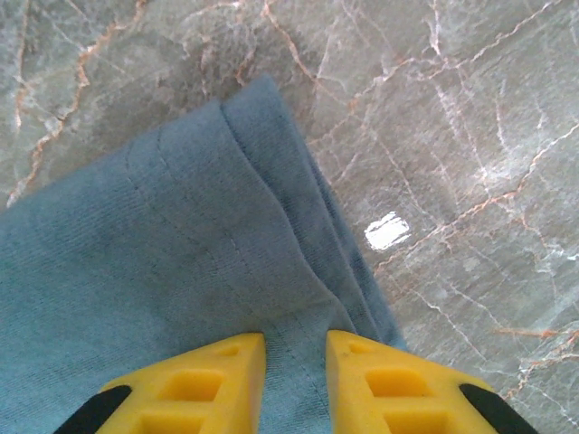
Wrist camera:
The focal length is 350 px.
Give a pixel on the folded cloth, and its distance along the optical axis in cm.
x=163, y=252, 7.3 centimeters
